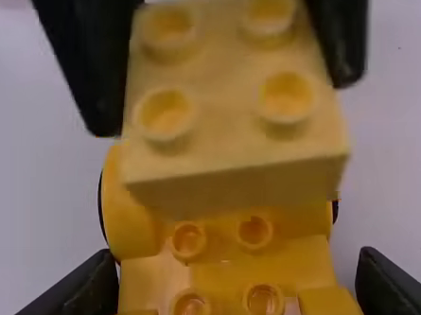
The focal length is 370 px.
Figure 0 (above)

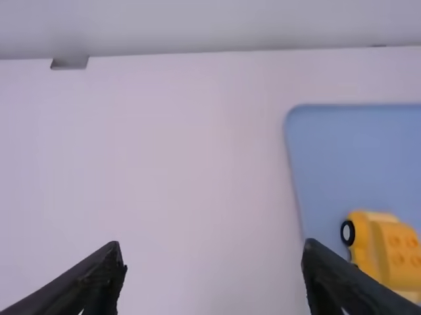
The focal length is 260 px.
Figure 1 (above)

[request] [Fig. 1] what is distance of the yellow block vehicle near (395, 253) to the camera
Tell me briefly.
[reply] Somewhere near 237 millimetres.
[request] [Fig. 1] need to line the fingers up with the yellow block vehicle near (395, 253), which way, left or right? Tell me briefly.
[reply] Right for the yellow block vehicle near (395, 253).
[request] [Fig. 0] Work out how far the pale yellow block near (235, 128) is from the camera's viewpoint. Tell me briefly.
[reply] 54 millimetres from the camera.
